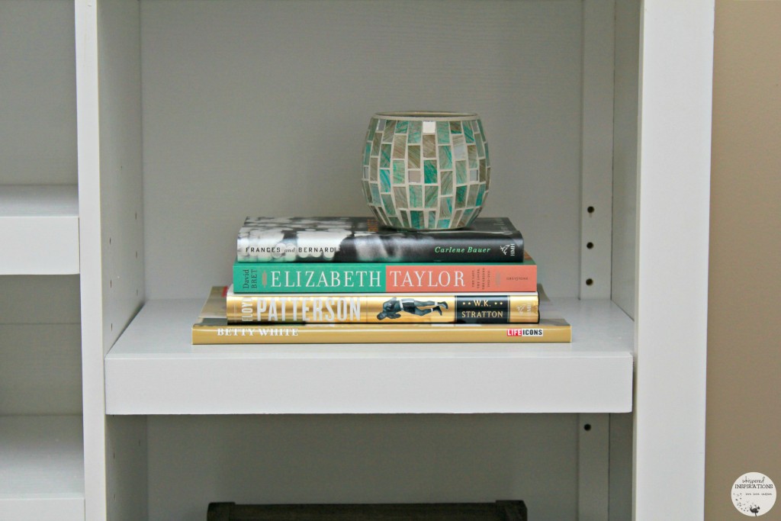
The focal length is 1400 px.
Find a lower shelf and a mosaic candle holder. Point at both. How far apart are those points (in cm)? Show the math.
Lower shelf: at (367, 373), depth ≈ 102.2 cm
Mosaic candle holder: at (426, 169), depth ≈ 107.3 cm
Gap in the image plane ≈ 15.8 cm
Depth gap = 107.3 - 102.2 = 5.1 cm
Distance = √(gap in the image plane² + depth gap²) = √(15.8² + 5.1²) = 16.6 cm
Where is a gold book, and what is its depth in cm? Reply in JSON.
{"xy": [364, 333], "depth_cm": 105.6}
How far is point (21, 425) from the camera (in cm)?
121.6
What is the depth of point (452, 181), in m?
1.078
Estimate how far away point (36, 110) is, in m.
1.212
